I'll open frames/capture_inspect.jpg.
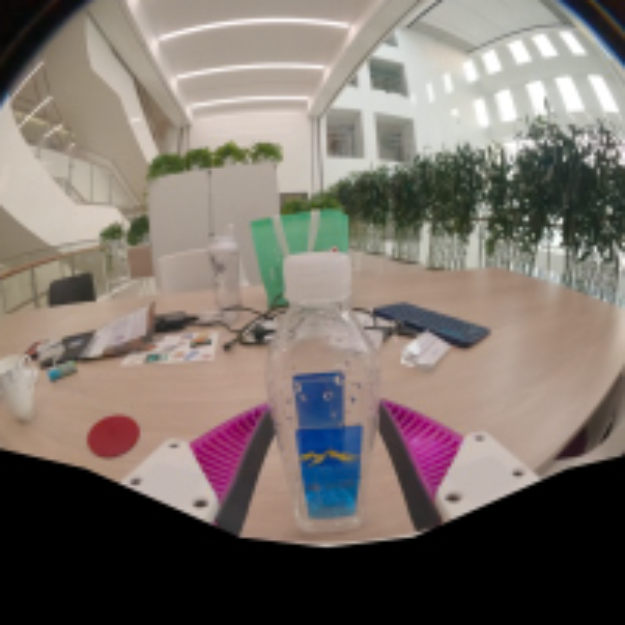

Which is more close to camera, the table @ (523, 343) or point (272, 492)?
Point (272, 492).
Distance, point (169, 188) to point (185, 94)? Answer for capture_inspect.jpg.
Around 5454 mm.
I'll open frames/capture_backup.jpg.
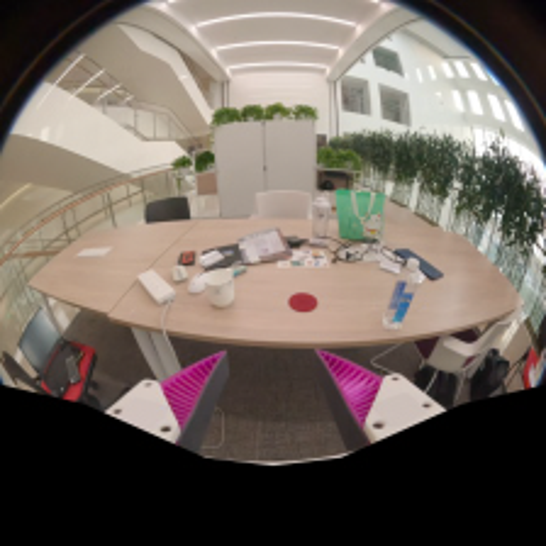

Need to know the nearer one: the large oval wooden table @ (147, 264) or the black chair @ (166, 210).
The large oval wooden table.
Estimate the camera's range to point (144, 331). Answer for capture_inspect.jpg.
Around 549 mm.
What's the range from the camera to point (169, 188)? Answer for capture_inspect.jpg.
Around 2595 mm.
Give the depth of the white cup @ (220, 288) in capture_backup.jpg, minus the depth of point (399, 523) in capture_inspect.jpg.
441 mm.
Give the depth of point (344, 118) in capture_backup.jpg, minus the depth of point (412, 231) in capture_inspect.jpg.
1614 mm.
